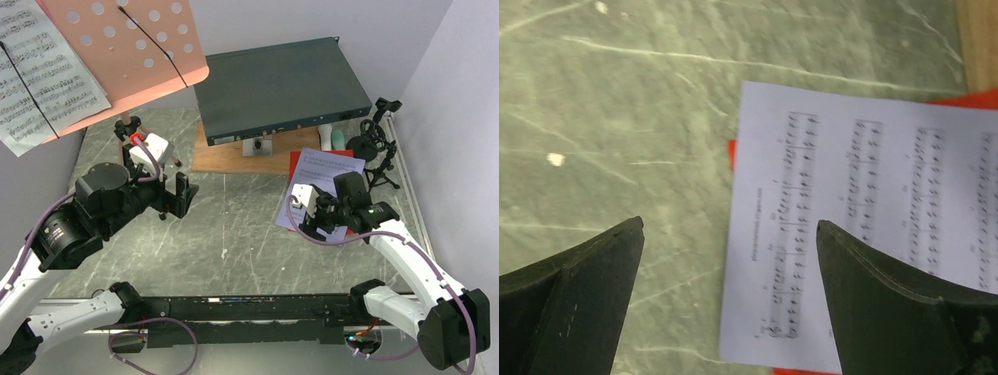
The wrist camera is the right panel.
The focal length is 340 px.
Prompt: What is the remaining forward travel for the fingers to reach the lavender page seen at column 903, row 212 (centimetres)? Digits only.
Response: 7.2

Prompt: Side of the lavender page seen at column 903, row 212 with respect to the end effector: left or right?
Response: right

